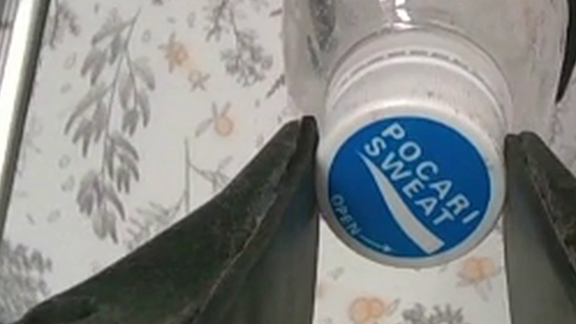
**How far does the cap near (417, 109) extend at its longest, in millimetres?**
I'd say 38 mm.

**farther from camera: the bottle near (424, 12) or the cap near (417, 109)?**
The bottle lies farther out.

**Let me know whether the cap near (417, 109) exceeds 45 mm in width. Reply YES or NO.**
NO

